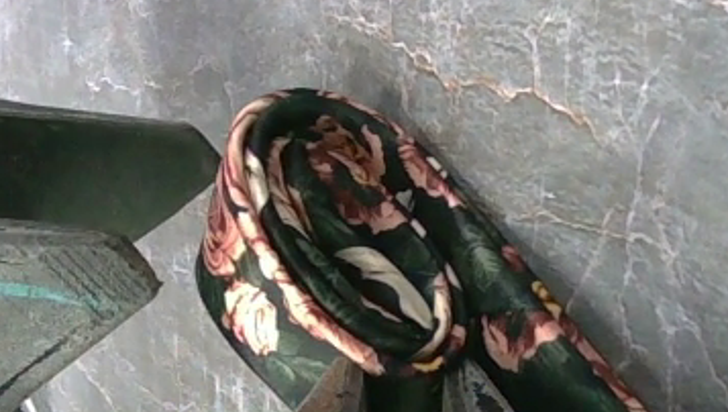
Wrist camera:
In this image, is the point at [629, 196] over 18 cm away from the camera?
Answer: No.
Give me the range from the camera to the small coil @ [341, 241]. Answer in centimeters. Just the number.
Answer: 14.2
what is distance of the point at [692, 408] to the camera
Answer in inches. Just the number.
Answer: 4.6
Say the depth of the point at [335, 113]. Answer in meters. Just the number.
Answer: 0.157
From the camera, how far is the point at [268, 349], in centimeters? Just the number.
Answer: 14.1
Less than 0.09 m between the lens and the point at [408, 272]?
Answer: No.
